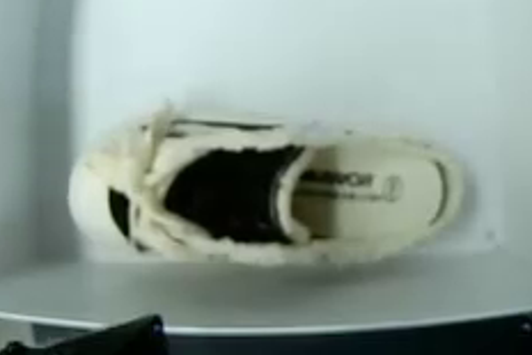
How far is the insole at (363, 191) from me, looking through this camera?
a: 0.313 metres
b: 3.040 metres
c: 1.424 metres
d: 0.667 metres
a

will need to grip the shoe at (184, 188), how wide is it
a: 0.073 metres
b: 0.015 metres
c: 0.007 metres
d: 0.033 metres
a

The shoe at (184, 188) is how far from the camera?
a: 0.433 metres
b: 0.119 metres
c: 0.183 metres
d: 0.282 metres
d

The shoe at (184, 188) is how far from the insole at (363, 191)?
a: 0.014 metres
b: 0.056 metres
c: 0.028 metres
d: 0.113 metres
d

